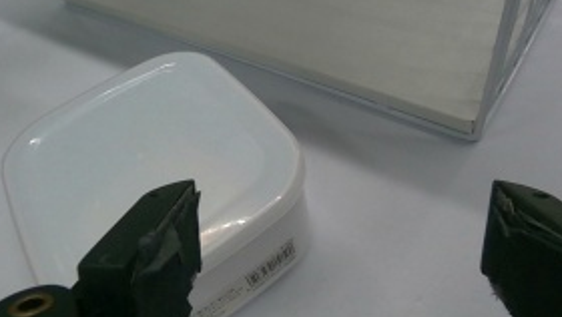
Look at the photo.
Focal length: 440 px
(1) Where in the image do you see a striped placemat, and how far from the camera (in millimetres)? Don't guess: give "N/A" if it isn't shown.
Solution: N/A
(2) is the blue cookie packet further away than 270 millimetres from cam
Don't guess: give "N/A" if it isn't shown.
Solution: N/A
(3) What's nearer the camera in this picture, the small rectangular label or the spot at pixel (418, 193)? Answer in a sentence. Don't guess: give "N/A" if it isn't shown.
Solution: Between the small rectangular label and the spot at pixel (418, 193), the lens is nearest to the small rectangular label.
